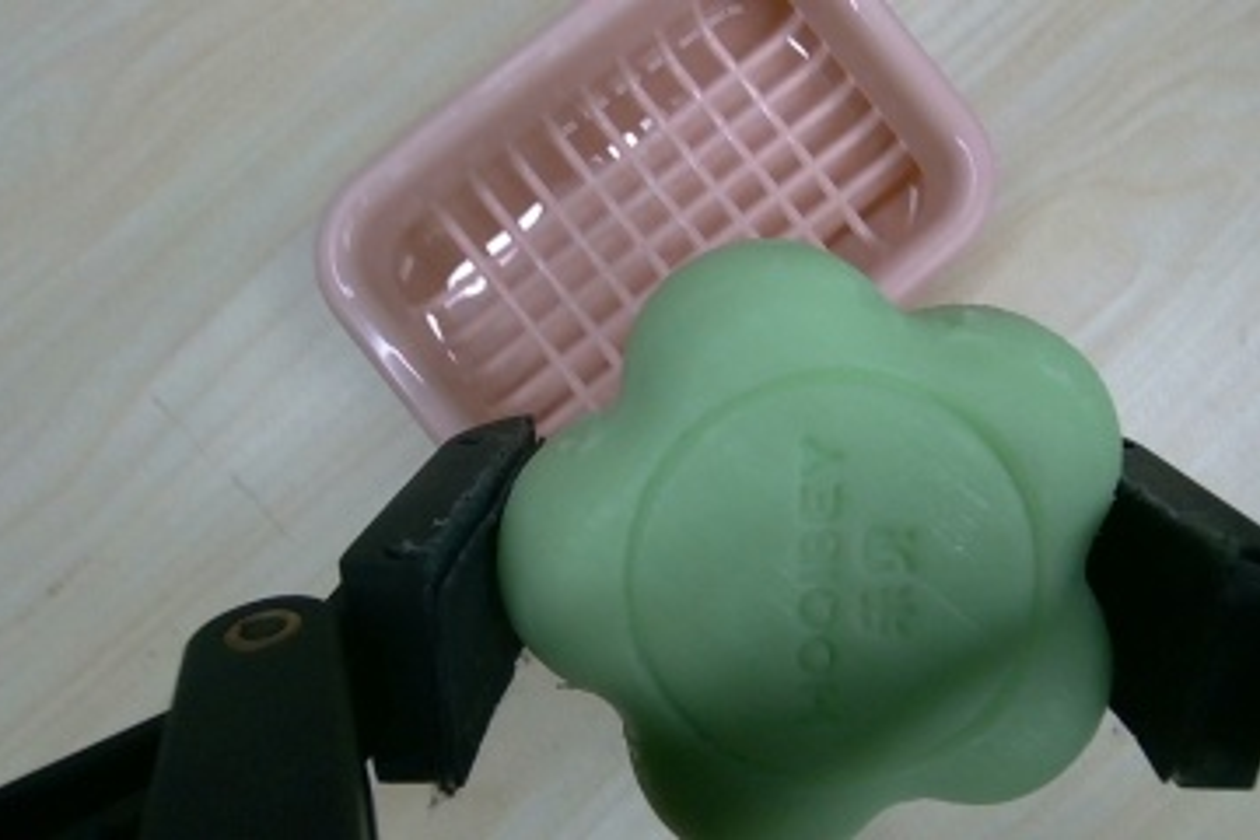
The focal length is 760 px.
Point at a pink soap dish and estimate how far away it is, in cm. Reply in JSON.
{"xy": [687, 127], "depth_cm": 17.0}
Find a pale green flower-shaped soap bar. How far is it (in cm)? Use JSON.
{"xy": [796, 533], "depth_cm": 6.9}
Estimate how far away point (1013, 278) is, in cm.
18.0
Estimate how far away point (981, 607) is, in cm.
7.1
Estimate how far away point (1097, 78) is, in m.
0.18
